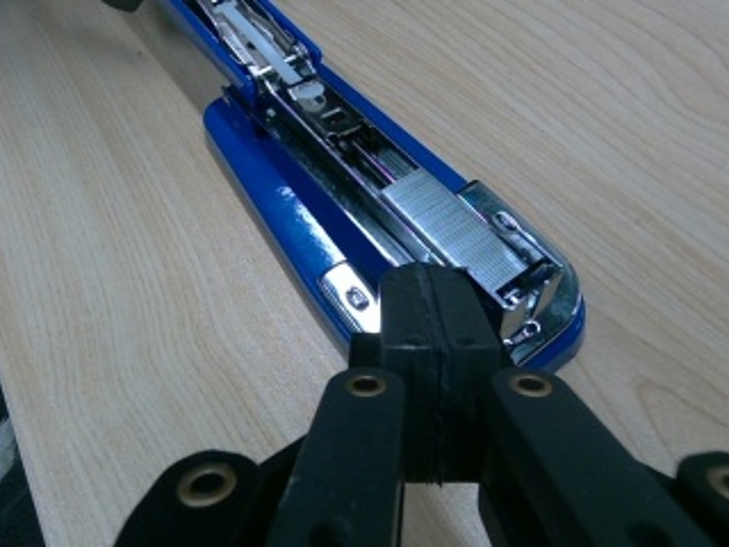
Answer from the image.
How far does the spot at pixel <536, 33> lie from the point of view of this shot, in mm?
It's 196 millimeters away.
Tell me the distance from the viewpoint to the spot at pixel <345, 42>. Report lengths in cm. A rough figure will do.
That's 20 centimeters.
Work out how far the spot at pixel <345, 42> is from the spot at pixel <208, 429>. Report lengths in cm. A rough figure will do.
The distance is about 16 centimeters.
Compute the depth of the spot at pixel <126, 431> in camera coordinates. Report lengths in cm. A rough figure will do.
Its depth is about 12 centimeters.
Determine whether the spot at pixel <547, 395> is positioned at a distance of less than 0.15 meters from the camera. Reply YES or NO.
YES
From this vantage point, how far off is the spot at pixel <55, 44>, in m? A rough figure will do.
The depth is 0.21 meters.
